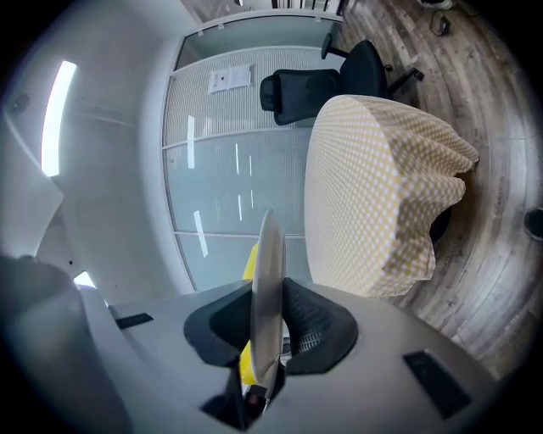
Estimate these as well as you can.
In this picture, how far from the camera is point (341, 119)? Answer in meters.
~0.34 m
distance camera point (198, 252)
Answer in meters.
~1.50 m
Looking at this photo, what's the depth of point (232, 275)? Answer in meters.
~1.56 m
Please determine whether point (346, 153) is closer to the camera than point (260, 208). Return a boolean.
true
Tell which is farther away: point (260, 130) or point (181, 227).
point (181, 227)
